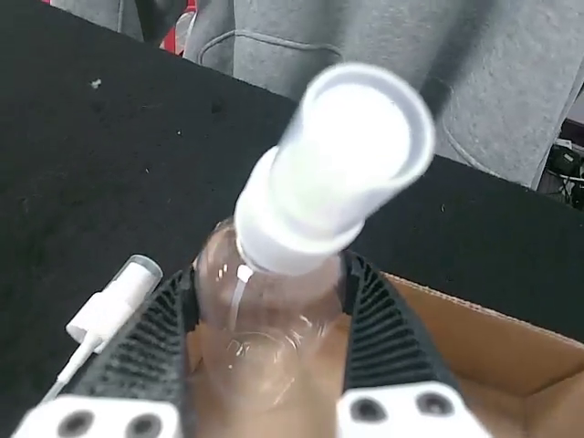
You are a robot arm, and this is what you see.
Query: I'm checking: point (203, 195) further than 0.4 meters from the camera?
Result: no
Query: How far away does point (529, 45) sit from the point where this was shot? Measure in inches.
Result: 13.4
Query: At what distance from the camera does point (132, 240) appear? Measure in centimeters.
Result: 21.4
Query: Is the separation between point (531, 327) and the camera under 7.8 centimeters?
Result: no
